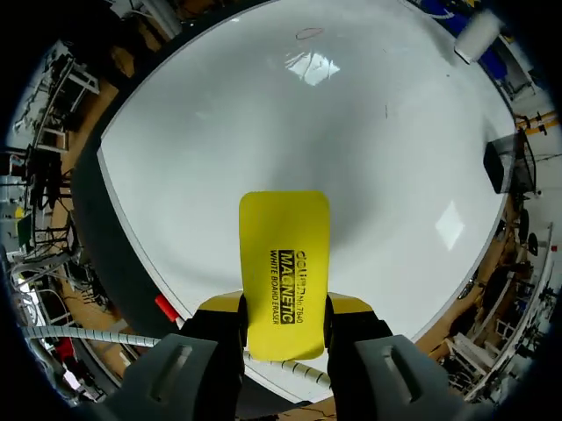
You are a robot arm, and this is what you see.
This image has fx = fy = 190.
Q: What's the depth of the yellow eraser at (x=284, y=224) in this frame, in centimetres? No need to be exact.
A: Looks like 9 centimetres.
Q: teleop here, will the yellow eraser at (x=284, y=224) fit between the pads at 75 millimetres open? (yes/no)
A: yes
